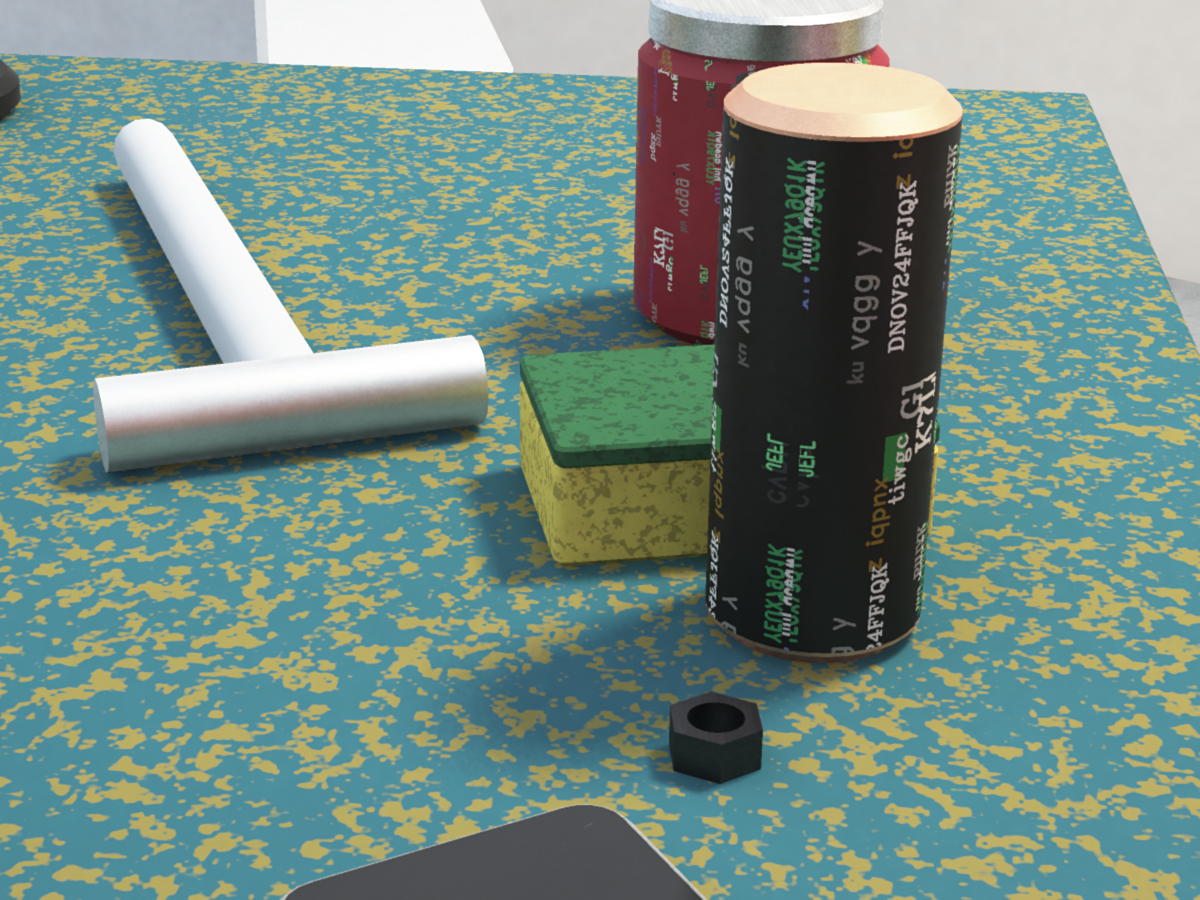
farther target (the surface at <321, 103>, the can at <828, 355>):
the surface at <321, 103>
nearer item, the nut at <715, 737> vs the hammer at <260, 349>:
the nut
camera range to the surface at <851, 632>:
19.5 in
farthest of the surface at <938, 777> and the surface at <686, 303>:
the surface at <686, 303>
